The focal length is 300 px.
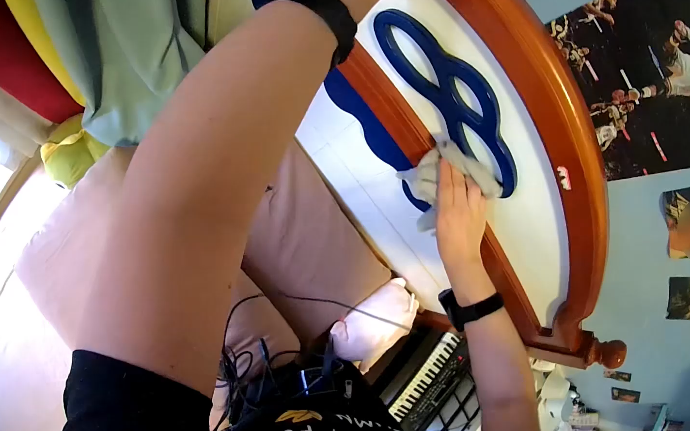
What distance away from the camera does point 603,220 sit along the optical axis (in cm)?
26.1

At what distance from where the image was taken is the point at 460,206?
37.5cm

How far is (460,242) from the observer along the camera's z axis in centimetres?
37.8

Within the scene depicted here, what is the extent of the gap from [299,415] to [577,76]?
53.6 centimetres

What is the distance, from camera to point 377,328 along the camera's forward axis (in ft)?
2.468

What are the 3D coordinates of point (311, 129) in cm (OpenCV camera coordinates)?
(-8.1, -20.7, 69.4)

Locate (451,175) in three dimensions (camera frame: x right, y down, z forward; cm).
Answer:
(14.5, -5.4, 38.5)

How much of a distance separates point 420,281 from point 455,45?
2.201ft

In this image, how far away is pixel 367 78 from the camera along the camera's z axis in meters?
0.399

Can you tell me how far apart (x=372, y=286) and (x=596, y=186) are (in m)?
0.654

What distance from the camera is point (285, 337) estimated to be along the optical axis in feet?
2.209

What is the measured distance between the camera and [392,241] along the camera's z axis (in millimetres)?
784

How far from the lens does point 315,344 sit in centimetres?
74.8

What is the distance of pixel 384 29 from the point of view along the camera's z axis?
1.057 feet

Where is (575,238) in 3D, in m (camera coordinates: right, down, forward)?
(0.305, 0.034, 0.309)
